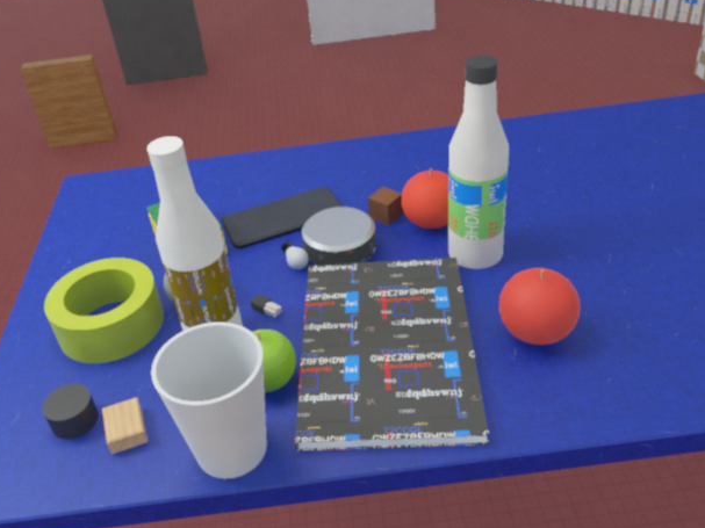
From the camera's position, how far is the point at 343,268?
0.811 m

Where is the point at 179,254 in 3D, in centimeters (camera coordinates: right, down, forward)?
(-15.7, -0.8, 65.1)

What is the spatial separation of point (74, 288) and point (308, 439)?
324 millimetres

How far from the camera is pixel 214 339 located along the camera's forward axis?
2.023 feet

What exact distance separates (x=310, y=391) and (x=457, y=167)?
27.1 cm

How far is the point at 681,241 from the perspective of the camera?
0.823 meters

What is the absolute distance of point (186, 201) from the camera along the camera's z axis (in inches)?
25.02

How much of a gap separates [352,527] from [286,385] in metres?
0.927

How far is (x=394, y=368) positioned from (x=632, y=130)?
55.8 cm

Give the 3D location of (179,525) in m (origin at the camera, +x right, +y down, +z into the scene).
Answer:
(-0.370, 0.557, 1.548)

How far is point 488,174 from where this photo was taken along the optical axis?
2.418ft

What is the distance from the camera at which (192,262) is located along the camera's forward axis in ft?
2.158

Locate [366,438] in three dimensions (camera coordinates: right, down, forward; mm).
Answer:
(12, 150, 629)

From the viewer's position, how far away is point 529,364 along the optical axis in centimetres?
69.8

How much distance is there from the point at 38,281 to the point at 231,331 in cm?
37.2

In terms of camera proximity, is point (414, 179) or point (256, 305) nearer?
point (256, 305)

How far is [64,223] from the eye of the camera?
950 millimetres

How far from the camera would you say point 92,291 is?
795 millimetres

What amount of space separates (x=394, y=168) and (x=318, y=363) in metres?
0.379
